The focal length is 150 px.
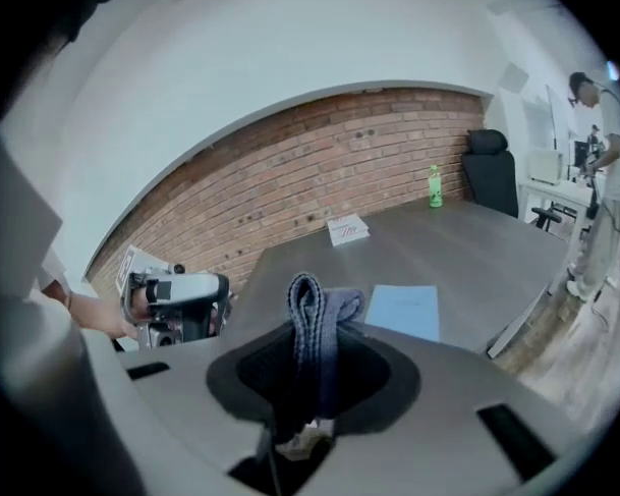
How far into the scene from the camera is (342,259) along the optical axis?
0.560 meters

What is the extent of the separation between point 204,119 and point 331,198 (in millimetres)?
758

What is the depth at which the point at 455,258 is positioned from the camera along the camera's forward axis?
34.4 cm

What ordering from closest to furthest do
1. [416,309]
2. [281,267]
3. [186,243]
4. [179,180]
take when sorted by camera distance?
[416,309]
[281,267]
[179,180]
[186,243]

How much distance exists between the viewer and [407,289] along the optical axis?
12.83 inches

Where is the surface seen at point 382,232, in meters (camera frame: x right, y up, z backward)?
(0.313, 0.066, -0.625)

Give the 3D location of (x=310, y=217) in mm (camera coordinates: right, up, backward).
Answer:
(0, 175, -868)

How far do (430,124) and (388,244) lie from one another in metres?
0.837

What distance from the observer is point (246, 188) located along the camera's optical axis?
2.596ft

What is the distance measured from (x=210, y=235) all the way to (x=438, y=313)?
114.7 cm

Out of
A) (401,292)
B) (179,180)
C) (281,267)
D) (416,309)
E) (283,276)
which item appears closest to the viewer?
(416,309)

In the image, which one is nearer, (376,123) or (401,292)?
(401,292)

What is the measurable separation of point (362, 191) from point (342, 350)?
0.860 m

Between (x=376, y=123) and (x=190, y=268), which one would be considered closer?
(x=376, y=123)

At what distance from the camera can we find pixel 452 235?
16.87 inches

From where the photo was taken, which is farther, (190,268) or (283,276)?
(190,268)

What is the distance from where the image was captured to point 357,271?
47.2cm

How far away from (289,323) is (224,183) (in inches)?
36.35

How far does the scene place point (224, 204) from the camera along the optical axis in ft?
2.697

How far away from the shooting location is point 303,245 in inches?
30.71

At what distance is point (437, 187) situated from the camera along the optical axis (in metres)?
0.604

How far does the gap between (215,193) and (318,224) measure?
636 mm

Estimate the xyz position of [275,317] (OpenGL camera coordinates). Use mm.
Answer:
(-100, -199, -416)
